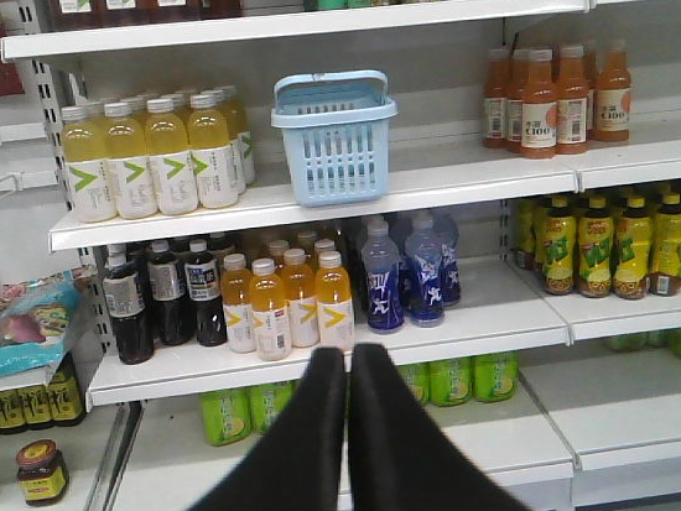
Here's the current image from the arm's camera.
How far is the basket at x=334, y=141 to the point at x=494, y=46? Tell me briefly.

Estimated: 0.519 m.

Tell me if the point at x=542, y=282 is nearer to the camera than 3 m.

yes

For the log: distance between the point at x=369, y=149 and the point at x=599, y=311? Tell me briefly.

Best guess: 0.631 m.

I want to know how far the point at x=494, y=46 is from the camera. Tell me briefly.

Roughly 1.190 m from the viewpoint.

